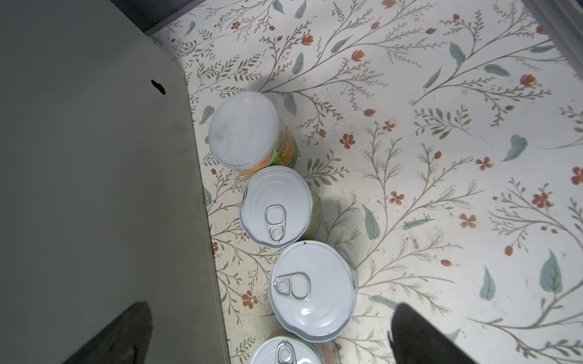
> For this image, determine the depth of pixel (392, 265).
0.257 m
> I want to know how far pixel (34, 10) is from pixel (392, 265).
0.383 m
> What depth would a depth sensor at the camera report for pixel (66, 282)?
0.155 m
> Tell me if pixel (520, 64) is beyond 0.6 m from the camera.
No
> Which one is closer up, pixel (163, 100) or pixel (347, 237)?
Pixel (347, 237)
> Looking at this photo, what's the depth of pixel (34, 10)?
0.182 m
